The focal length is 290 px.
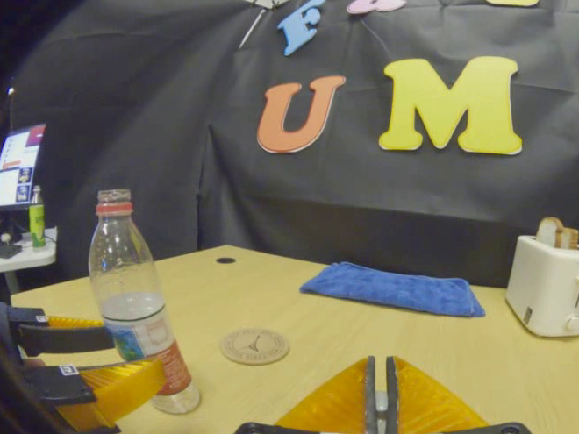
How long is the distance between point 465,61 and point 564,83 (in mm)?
267

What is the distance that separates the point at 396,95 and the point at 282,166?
1.359 feet

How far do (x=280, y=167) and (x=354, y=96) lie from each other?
33.5cm

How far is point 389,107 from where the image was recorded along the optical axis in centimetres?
66.5

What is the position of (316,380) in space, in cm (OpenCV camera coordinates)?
(1.5, 20.5, 26.3)

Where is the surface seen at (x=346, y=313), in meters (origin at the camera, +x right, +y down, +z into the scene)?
(0.092, 0.189, 0.448)

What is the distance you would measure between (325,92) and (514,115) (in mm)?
566

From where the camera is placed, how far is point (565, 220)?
36.7 centimetres

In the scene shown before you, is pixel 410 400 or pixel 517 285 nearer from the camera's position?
pixel 410 400

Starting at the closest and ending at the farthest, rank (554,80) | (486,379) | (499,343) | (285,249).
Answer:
(486,379) → (499,343) → (554,80) → (285,249)

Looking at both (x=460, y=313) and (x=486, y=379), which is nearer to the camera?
(x=486, y=379)

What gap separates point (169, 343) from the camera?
20.4 centimetres

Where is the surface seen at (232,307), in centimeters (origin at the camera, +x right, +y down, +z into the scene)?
(-11.2, 17.7, 47.7)

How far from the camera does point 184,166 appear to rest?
3.674 ft

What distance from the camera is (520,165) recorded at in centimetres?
43.3

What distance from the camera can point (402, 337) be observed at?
0.35 meters

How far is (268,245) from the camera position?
0.91 metres

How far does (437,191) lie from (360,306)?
13.69 inches

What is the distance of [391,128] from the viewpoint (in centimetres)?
66.0

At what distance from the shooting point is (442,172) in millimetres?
565

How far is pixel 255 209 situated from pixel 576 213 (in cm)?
91.7

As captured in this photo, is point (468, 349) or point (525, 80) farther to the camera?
point (525, 80)

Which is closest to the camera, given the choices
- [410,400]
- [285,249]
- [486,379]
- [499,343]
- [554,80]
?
[410,400]
